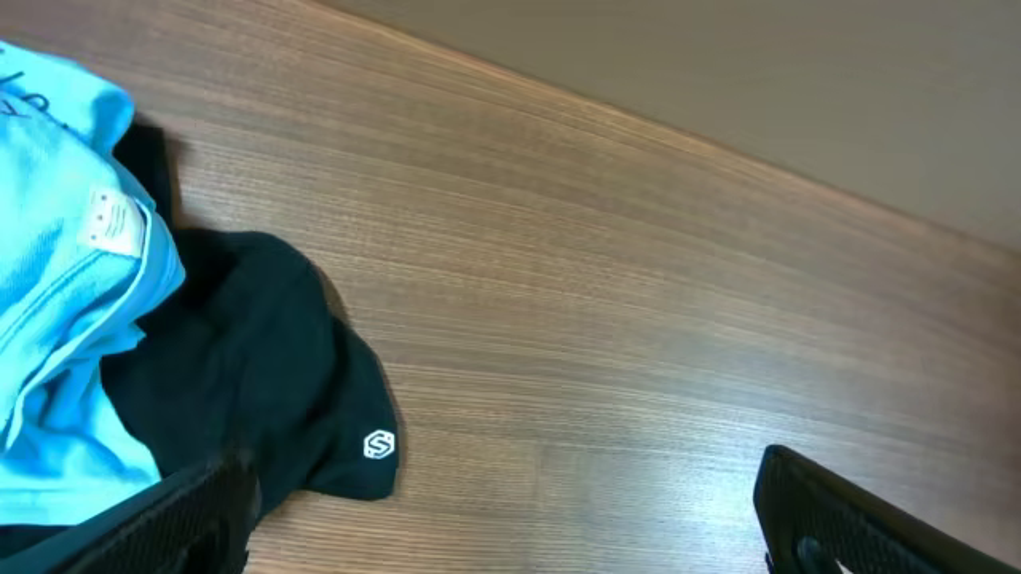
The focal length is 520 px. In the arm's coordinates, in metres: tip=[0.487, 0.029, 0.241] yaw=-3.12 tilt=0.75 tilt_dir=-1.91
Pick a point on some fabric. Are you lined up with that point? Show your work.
Fabric: at (90, 263)
Going straight down, the gripper lands at: (387, 428)
Gap right in the image ≈ -0.138 m
Gap up in the image ≈ 0.072 m
Image right, in the arm's axes = (cos(yaw), sin(yaw)) = (cos(-3.12), sin(-3.12)) = (-1.000, -0.022)
Image up, in the arm's axes = (-sin(yaw), cos(yaw)) = (0.022, -1.000)
Move = gap right × image right + gap up × image up = -0.138 × (-1.000, -0.022) + 0.072 × (0.022, -1.000) = (0.140, -0.069) m
New position = tip + move = (0.487, 0.029) + (0.140, -0.069) = (0.627, -0.040) m
Distance to move = √(0.140² + (-0.069)²) = 0.156 m
Lined up (within 0.02 m)? 0.156 ≥ 0.02, so no
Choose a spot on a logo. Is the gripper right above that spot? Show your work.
Logo: at (380, 444)
Going straight down, the gripper lands at: (387, 428)
Gap right in the image ≈ -0.003 m
Gap up in the image ≈ -0.009 m
Image right, in the arm's axes = (cos(yaw), sin(yaw)) = (cos(-3.12), sin(-3.12)) = (-1.000, -0.022)
Image up, in the arm's axes = (-sin(yaw), cos(yaw)) = (0.022, -1.000)
Move = gap right × image right + gap up × image up = -0.003 × (-1.000, -0.022) + (-0.009) × (0.022, -1.000) = (0.003, 0.009) m
New position = tip + move = (0.487, 0.029) + (0.003, 0.009) = (0.490, 0.038) m
Distance to move = √(0.003² + 0.009²) = 0.009 m
Lined up (within 0.02 m)? 0.009 < 0.02, so yes
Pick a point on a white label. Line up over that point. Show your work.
White label: at (112, 233)
Going straight down, the gripper lands at: (387, 428)
Gap right in the image ≈ -0.130 m
Gap up in the image ≈ 0.086 m
Image right, in the arm's axes = (cos(yaw), sin(yaw)) = (cos(-3.12), sin(-3.12)) = (-1.000, -0.022)
Image up, in the arm's axes = (-sin(yaw), cos(yaw)) = (0.022, -1.000)
Move = gap right × image right + gap up × image up = -0.130 × (-1.000, -0.022) + 0.086 × (0.022, -1.000) = (0.132, -0.083) m
New position = tip + move = (0.487, 0.029) + (0.132, -0.083) = (0.619, -0.054) m
Distance to move = √(0.132² + (-0.083)²) = 0.156 m
Lined up before moving (within 0.02 m)? 0.156 ≥ 0.02, so no
